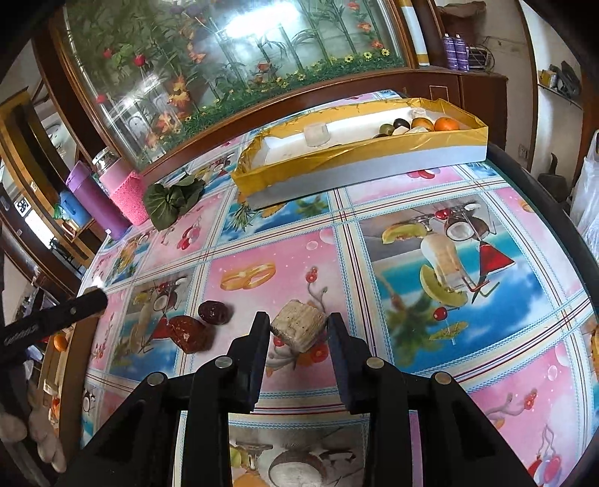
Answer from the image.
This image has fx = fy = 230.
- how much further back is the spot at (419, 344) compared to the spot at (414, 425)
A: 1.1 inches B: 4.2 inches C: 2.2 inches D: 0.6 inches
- A: 1.1 inches
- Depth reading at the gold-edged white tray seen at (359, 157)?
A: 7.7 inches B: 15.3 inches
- A: 7.7 inches
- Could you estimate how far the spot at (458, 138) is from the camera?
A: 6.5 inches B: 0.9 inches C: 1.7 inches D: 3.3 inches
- A: 6.5 inches
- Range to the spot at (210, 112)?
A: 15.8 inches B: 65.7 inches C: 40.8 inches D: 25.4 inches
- C: 40.8 inches
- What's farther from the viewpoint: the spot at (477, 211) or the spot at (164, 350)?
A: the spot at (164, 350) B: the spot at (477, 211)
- A: the spot at (164, 350)
